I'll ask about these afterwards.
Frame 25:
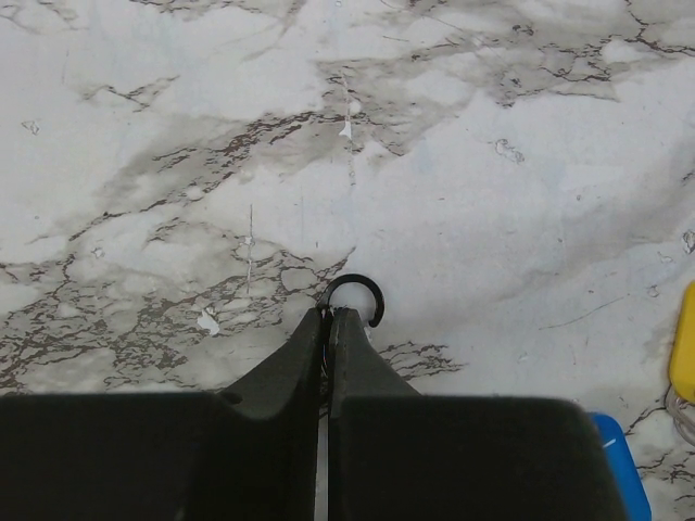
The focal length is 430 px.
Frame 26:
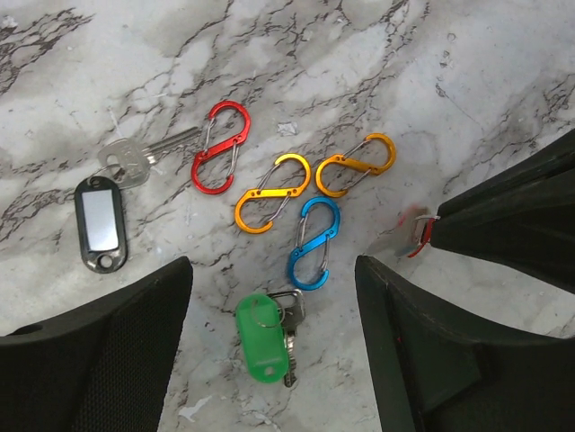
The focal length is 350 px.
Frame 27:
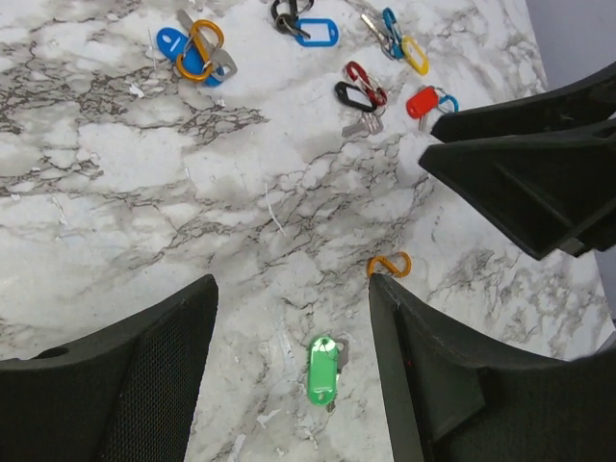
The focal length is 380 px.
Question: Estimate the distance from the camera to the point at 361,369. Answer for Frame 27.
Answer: roughly 29.8 centimetres

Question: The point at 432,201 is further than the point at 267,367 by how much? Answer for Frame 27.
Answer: roughly 13.0 centimetres

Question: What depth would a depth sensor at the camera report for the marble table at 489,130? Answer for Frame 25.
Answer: roughly 16.0 centimetres

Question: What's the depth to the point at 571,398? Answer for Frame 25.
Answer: roughly 15.7 centimetres

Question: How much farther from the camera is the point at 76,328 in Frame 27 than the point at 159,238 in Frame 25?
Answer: 4.3 centimetres

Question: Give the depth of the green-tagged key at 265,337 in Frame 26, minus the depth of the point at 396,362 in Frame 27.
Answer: 8.0 centimetres

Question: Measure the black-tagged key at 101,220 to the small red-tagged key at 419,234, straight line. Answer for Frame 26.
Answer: roughly 15.3 centimetres

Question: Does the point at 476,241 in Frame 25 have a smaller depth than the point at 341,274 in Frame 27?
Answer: yes

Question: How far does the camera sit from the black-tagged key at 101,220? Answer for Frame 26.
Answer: roughly 17.5 centimetres

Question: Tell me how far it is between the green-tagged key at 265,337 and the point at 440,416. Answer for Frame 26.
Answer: roughly 12.3 centimetres

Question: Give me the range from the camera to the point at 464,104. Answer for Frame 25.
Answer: roughly 16.0 centimetres

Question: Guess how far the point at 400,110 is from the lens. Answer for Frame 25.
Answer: roughly 15.9 centimetres

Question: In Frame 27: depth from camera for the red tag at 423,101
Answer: roughly 39.0 centimetres

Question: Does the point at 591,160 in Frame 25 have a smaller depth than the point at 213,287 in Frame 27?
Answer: no

